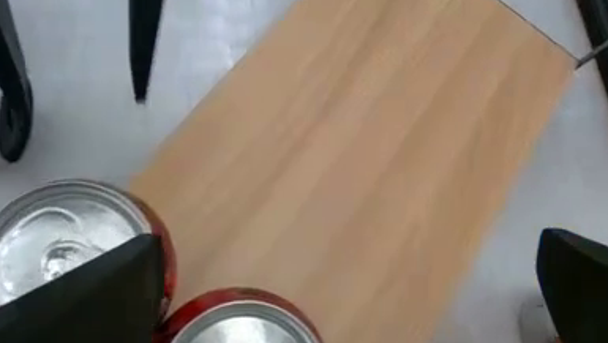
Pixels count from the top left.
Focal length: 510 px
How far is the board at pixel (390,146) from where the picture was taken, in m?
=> 0.337 m.
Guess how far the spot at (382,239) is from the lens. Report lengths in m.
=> 0.316 m.
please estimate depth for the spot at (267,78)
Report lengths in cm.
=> 33.1 cm.
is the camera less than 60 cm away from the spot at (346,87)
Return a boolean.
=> True
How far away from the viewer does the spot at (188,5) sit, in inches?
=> 15.2 in.
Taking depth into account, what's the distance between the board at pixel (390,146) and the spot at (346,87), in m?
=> 0.049 m.
